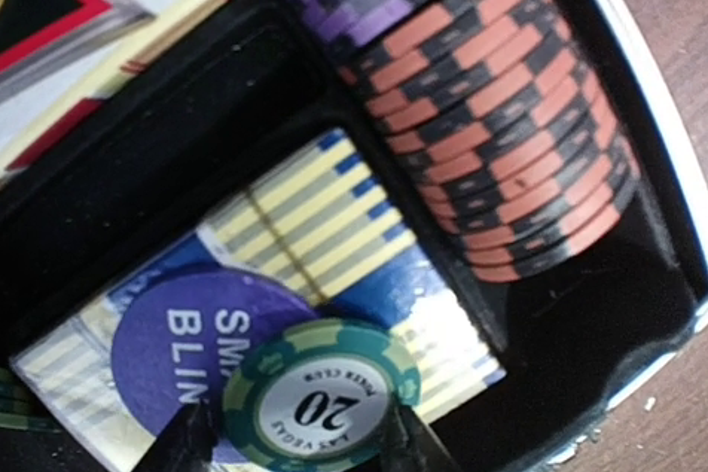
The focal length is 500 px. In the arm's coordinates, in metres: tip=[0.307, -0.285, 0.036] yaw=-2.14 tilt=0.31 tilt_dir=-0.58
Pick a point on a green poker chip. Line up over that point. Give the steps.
Green poker chip: pixel (307, 399)
Spot straight below the gripper: (298, 429)
Gap right in the image ~ 0.001 m
Gap up in the image ~ 0.009 m
Image right, in the arm's axes = (cos(yaw), sin(yaw)) = (cos(-2.14), sin(-2.14)) = (-0.539, -0.842)
Image up, in the arm's axes = (-sin(yaw), cos(yaw)) = (0.842, -0.539)
Move = gap right * image right + gap up * image up = 0.001 * (-0.539, -0.842) + 0.009 * (0.842, -0.539) = (0.007, -0.006) m
Target = tip + move = (0.307, -0.285) + (0.007, -0.006) = (0.314, -0.291) m
Distance to move = sqrt(0.007**2 + (-0.006)**2) = 0.009 m
Lined up before moving (within 0.02 m)? 0.009 < 0.02, so yes
